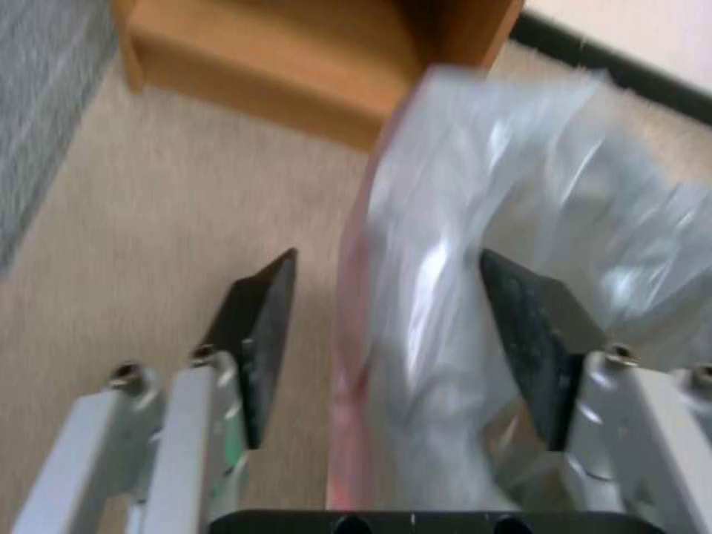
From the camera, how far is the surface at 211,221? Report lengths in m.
Estimated at 0.398 metres.
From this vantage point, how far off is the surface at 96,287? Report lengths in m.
The depth is 0.339 metres.
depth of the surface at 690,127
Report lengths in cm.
The camera is 86.8 centimetres from the surface at 690,127.
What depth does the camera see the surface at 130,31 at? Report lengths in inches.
I'd estimate 15.1 inches.
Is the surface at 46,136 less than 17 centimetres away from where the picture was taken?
No
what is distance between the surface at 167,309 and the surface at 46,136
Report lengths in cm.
Around 20.0 centimetres.
